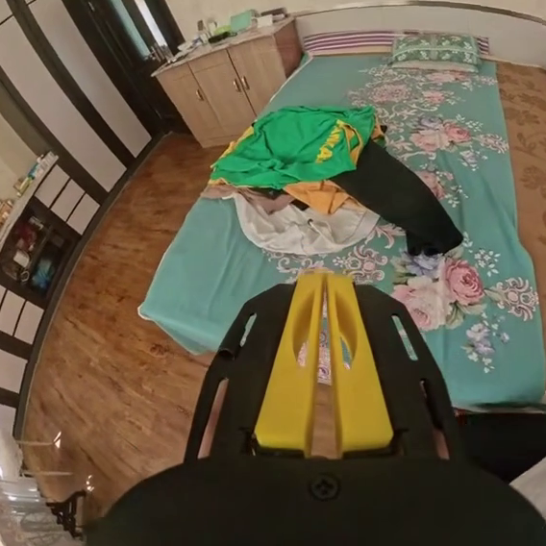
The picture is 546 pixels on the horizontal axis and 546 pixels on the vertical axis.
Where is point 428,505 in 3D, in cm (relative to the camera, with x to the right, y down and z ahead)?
(2.9, 4.8, 3.6)

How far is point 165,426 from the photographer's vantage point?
4.326 ft

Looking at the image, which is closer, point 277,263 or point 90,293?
point 277,263

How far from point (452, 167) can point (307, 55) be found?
5.480ft

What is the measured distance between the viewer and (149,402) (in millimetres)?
1433

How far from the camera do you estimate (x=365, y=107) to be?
1106 mm

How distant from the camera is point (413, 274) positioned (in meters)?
0.675

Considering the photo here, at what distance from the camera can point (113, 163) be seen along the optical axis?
8.857 feet

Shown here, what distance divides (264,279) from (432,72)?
1.531m

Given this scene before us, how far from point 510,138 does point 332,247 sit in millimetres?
936

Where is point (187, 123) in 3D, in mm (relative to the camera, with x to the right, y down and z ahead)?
(-863, -1397, 2334)

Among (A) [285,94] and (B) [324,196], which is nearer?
(B) [324,196]

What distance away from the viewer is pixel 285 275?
82.4cm

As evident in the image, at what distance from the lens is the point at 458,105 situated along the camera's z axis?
937mm

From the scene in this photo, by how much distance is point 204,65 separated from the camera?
1717 mm

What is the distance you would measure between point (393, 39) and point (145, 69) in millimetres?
2481

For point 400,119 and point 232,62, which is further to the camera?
point 232,62

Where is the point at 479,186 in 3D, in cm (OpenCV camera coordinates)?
(69.0, -30.8, 71.6)

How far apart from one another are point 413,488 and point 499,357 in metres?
0.686

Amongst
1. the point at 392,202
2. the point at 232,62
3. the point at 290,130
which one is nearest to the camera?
the point at 392,202

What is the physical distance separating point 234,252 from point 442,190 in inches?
29.54

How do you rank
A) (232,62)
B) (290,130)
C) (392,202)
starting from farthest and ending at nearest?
(232,62) → (290,130) → (392,202)

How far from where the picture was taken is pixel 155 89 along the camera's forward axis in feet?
8.332
